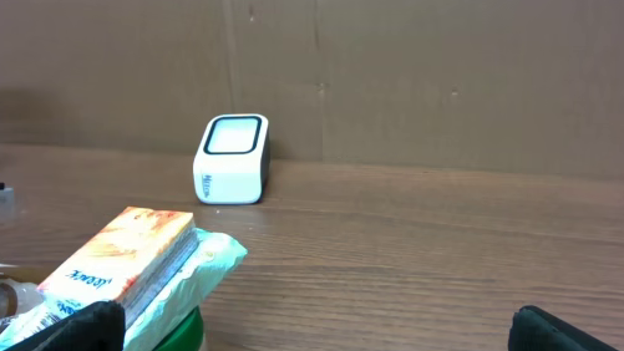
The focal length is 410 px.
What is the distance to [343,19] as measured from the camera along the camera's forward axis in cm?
56.0

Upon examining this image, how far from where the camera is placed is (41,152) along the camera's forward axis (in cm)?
77.4

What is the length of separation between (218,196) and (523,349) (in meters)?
0.475

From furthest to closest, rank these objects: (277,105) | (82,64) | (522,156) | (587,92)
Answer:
(82,64) → (277,105) → (522,156) → (587,92)

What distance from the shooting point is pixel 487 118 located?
0.563 meters

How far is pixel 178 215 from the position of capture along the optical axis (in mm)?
251

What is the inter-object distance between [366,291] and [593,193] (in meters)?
0.357

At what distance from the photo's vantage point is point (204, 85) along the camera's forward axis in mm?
663

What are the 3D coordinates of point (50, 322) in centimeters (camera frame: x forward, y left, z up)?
(21.3, 13.7, -7.8)

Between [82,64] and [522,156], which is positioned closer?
[522,156]

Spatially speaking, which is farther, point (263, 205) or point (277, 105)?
point (277, 105)

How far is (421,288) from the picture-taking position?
373 mm

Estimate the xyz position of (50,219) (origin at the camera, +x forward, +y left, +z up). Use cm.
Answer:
(52.9, 34.1, -5.8)

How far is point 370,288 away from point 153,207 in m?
0.323

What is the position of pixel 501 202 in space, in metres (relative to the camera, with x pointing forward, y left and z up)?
(0.508, -0.241, -0.034)

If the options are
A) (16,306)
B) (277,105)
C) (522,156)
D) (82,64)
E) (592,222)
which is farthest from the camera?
(82,64)

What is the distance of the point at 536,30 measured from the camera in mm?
502

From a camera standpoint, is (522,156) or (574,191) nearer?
(574,191)

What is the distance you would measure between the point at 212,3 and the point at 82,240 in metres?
0.376

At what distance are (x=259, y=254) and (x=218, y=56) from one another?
1.145 feet

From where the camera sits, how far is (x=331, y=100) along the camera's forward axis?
2.014 feet

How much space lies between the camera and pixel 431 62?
1.812ft

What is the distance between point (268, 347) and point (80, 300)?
0.163 metres
